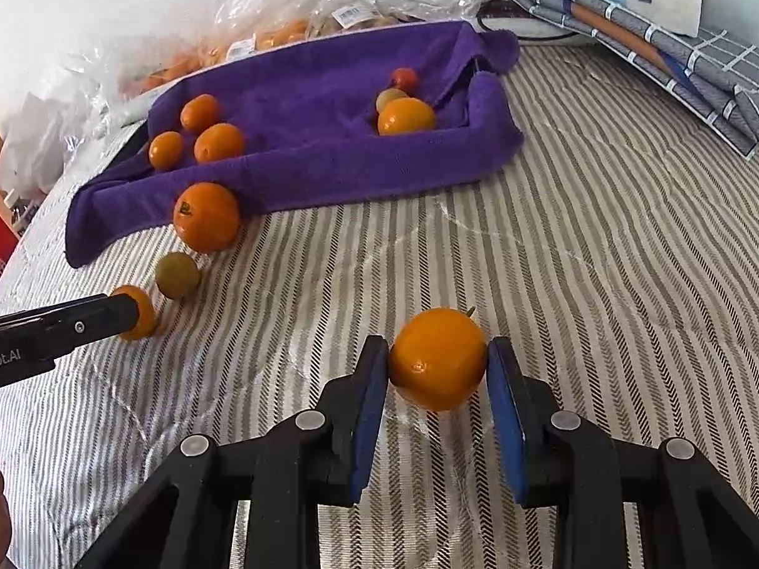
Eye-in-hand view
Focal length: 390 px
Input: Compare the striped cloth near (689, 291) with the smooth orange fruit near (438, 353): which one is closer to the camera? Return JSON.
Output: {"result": "smooth orange fruit"}
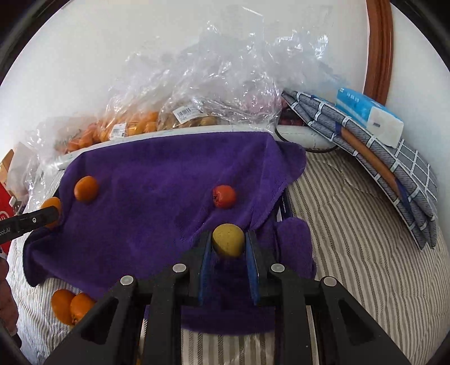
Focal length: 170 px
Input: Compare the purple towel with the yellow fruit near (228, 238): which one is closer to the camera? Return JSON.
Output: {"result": "yellow fruit"}
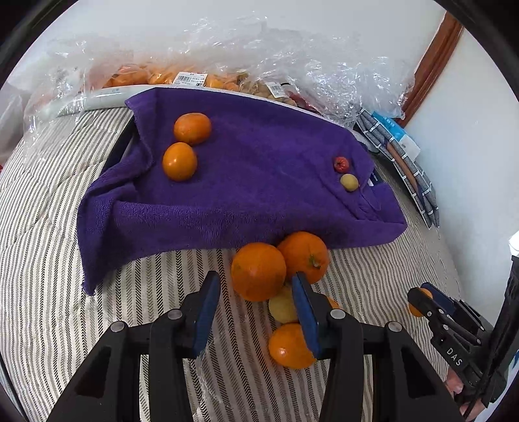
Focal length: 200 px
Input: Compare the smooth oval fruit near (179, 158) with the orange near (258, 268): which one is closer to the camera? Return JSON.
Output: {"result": "orange"}
